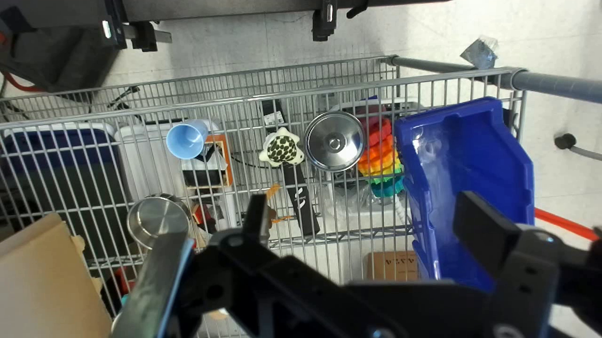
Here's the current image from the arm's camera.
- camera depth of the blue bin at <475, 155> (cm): 51.2
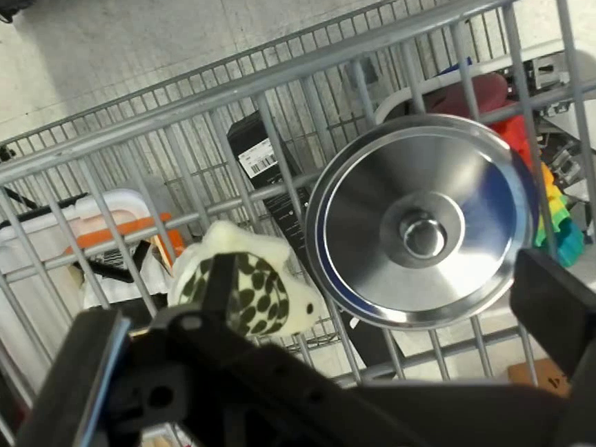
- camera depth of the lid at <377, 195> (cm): 20.8
